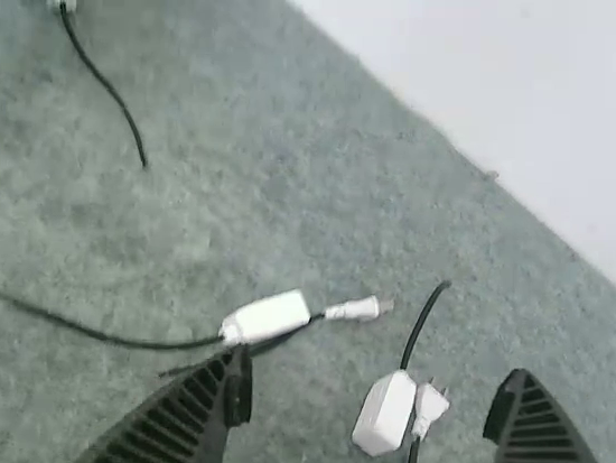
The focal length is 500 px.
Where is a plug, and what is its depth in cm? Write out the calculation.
Pixel: (379, 432)
Opposite edges: (370, 455), (401, 370)
Apparent span = sqrt((401 - 370)^2 + (455 - 370)^2) = 90 px
Actual span ≈ 6.0 cm
Distance from the camera = focal length * actual span / apparent span = 500 * 6.0 / 90 = 33.3 cm
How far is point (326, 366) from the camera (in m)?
0.346
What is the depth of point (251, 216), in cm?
36.7
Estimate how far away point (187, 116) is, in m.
0.376
